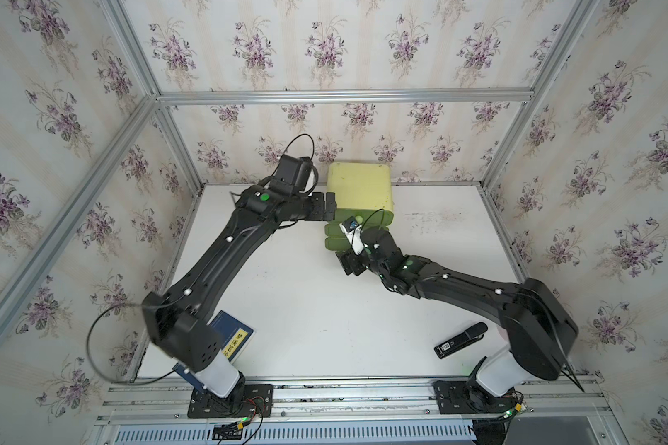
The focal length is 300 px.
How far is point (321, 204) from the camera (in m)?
0.681
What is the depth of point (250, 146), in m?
1.115
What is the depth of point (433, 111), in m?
1.046
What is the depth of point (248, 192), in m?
0.534
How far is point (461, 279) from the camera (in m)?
0.548
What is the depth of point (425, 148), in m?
1.167
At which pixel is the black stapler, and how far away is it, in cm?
(472, 334), 80.6 cm
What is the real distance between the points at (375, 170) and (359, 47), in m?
0.361
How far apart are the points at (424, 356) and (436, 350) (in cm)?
3.5
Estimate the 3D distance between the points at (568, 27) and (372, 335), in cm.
99.3
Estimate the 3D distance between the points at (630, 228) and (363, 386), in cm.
75.5
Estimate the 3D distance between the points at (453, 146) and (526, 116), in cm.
24.7
